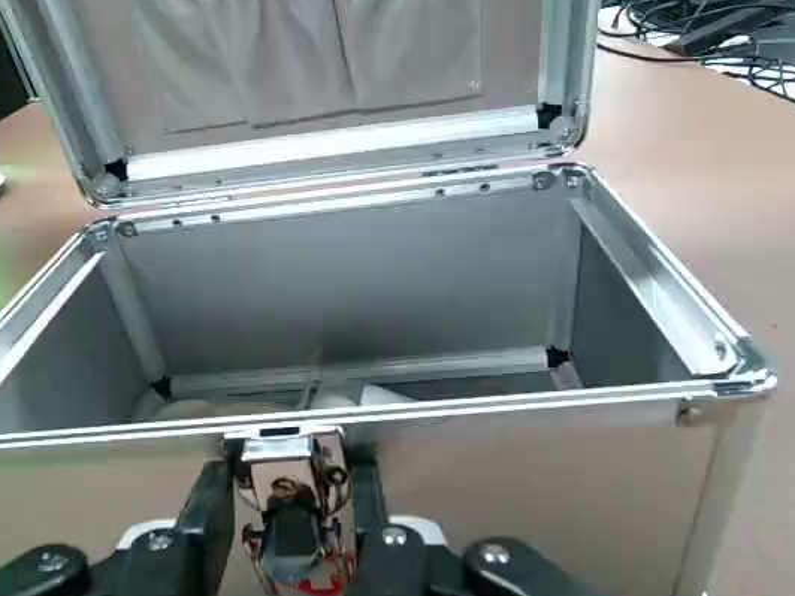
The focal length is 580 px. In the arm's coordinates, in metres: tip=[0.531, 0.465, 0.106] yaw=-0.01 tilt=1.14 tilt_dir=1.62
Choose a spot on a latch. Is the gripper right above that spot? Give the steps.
Latch: at (293, 532)
Spot straight below the gripper: (293, 488)
Error right in the picture ≈ 0.000 m
Error up in the picture ≈ -0.013 m
Picture right, in the arm's axes = (cos(yaw), sin(yaw)) = (cos(-0.01), sin(-0.01)) = (1.000, -0.010)
Picture up, in the arm's axes = (-sin(yaw), cos(yaw)) = (0.010, 1.000)
Move = error right * picture right + error up * picture up = 0.000 * (1.000, -0.010) + (-0.013) * (0.010, 1.000) = (0.000, -0.013) m
Target = tip + move = (0.531, 0.465) + (0.000, -0.013) = (0.531, 0.452) m
Distance to move = sqrt(0.000^2 + (-0.013)^2) = 0.013 m
Lined up (within 0.02 m)? 0.013 < 0.02, so yes
